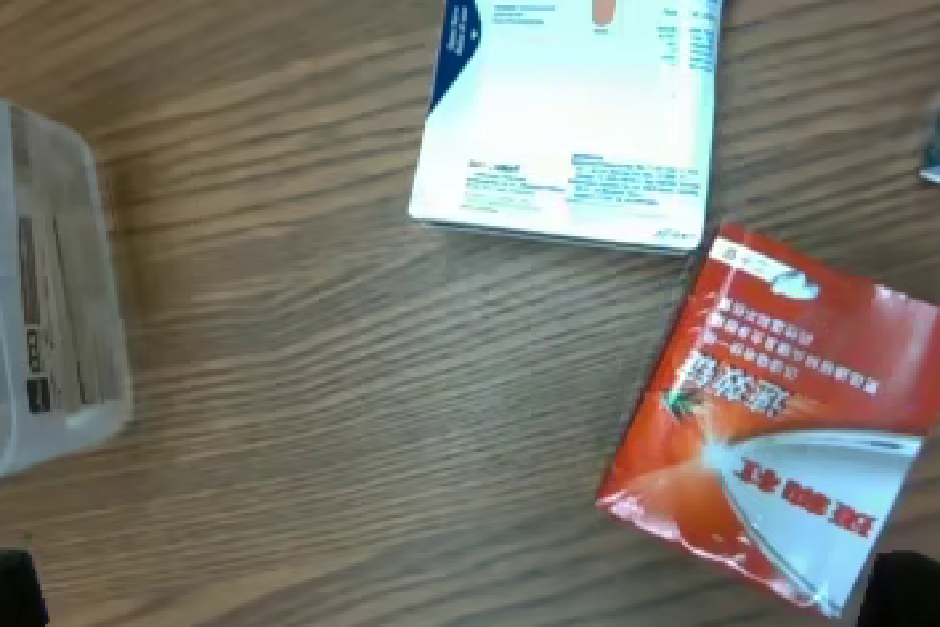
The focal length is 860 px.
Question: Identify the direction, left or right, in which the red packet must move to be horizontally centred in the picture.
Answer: left

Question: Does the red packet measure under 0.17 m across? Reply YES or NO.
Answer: YES

